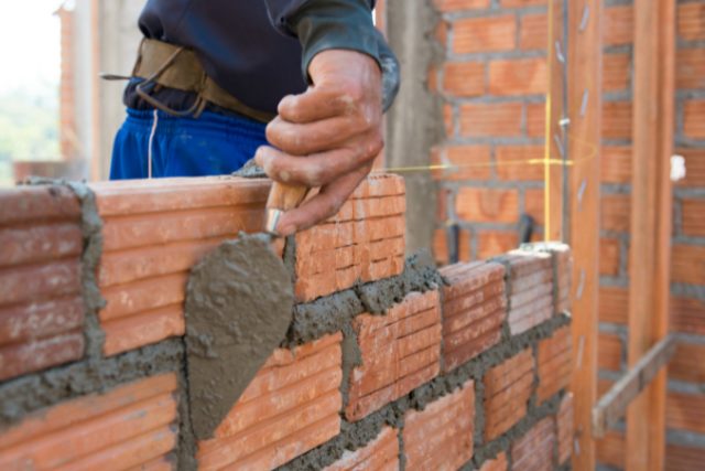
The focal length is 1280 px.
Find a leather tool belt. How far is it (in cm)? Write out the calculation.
Pixel: (184, 81)
Edge pixels: (138, 56), (270, 120)
Size in the image = sqrt((270 - 138)^2 + (120 - 56)^2) = 147 px
Physical size: about 21.1 cm
Depth = focal length * physical size / size in the image = 1280 * 21.1 / 147 = 183.7 cm
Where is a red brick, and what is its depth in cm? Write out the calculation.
Pixel: (394, 353)
Edge pixels: (351, 419), (435, 291)
Size in the image = sqrt((435 - 351)^2 + (419 - 291)^2) = 153 px
Physical size: about 20.0 cm
Depth = focal length * physical size / size in the image = 1280 * 20.0 / 153 = 167.3 cm
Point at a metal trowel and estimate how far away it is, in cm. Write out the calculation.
Pixel: (236, 314)
Edge pixels: (196, 436), (280, 184)
Size in the image = sqrt((280 - 196)^2 + (436 - 184)^2) = 266 px
Physical size: about 28.7 cm
Depth = focal length * physical size / size in the image = 1280 * 28.7 / 266 = 138.1 cm
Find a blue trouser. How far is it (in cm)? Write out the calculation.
Pixel: (183, 145)
Edge pixels: (112, 150), (266, 139)
Size in the image = sqrt((266 - 112)^2 + (150 - 139)^2) = 154 px
Physical size: about 22.2 cm
Depth = focal length * physical size / size in the image = 1280 * 22.2 / 154 = 184.5 cm
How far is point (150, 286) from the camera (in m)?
1.33
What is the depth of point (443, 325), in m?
1.80
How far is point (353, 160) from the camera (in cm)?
141.6
